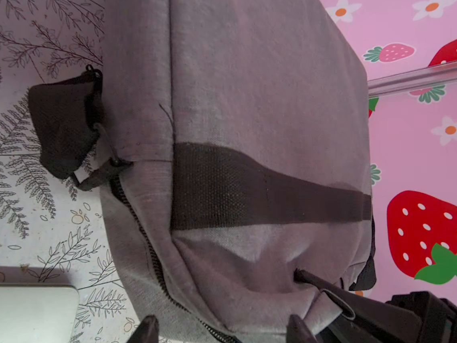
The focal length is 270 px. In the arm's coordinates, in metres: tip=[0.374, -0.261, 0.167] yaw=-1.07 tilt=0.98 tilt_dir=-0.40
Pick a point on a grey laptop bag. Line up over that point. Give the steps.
Grey laptop bag: pixel (245, 67)
Spot straight below the gripper: (173, 300)
Offset right in the picture ~ 0.059 m
Offset up in the picture ~ 0.117 m
Picture right, in the arm's axes = (cos(yaw), sin(yaw)) = (cos(-1.07), sin(-1.07)) = (0.480, -0.877)
Picture up, in the arm's axes = (-sin(yaw), cos(yaw)) = (0.877, 0.480)
Move = offset right * picture right + offset up * picture up = 0.059 * (0.480, -0.877) + 0.117 * (0.877, 0.480) = (0.131, 0.004) m
New position = tip + move = (0.374, -0.261) + (0.131, 0.004) = (0.505, -0.257) m
Length of the move = sqrt(0.131**2 + 0.004**2) = 0.131 m
Lined up already (within 0.02 m)? 0.131 >= 0.02, so no
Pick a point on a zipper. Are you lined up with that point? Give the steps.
Zipper: pixel (142, 230)
Spot straight below the gripper: (173, 300)
Offset right in the picture ~ -0.006 m
Offset up in the picture ~ 0.027 m
Picture right, in the arm's axes = (cos(yaw), sin(yaw)) = (cos(-1.07), sin(-1.07)) = (0.480, -0.877)
Picture up, in the arm's axes = (-sin(yaw), cos(yaw)) = (0.877, 0.480)
Move = offset right * picture right + offset up * picture up = -0.006 * (0.480, -0.877) + 0.027 * (0.877, 0.480) = (0.021, 0.018) m
New position = tip + move = (0.374, -0.261) + (0.021, 0.018) = (0.395, -0.243) m
Length of the move = sqrt(0.021**2 + 0.018**2) = 0.028 m
Lined up (within 0.02 m)? 0.028 >= 0.02, so no
